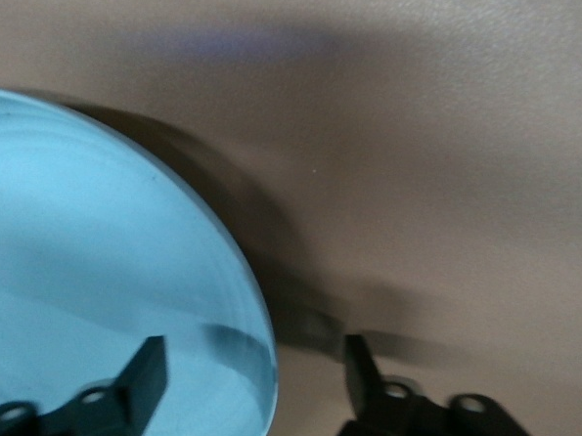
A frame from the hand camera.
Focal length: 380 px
1. Starting from the current fingertip position, how should the arm move in the gripper frame to reach the blue plate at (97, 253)? Reply in plain English.
Estimate: 6.8 cm to the left, 4.0 cm up and 0.3 cm forward.
